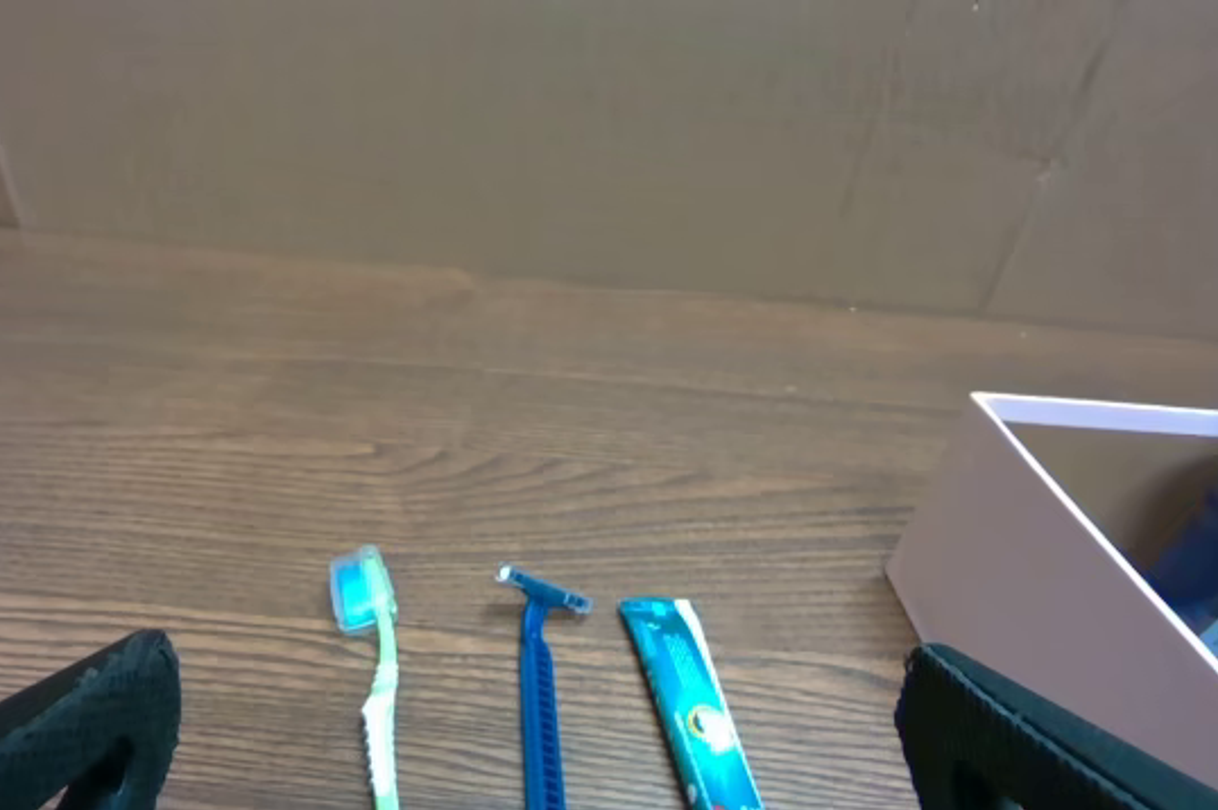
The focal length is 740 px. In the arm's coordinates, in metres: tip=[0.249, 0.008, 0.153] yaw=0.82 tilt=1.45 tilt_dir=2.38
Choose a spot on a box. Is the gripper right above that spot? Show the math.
Box: pixel (1044, 602)
Going straight down, the gripper lands: below the picture
Error right in the picture ≈ 0.179 m
Error up in the picture ≈ 0.111 m
Picture right, in the arm's axes = (cos(yaw), sin(yaw)) = (cos(0.82), sin(0.82)) = (0.682, 0.731)
Picture up, in the arm's axes = (-sin(yaw), cos(yaw)) = (-0.731, 0.682)
Move = error right * picture right + error up * picture up = 0.179 * (0.682, 0.731) + 0.111 * (-0.731, 0.682) = (0.041, 0.207) m
New position = tip + move = (0.249, 0.008) + (0.041, 0.207) = (0.290, 0.215) m
Length of the move = sqrt(0.041^2 + 0.207^2) = 0.211 m
Lined up (within 0.02 m)? 0.211 >= 0.02, so no
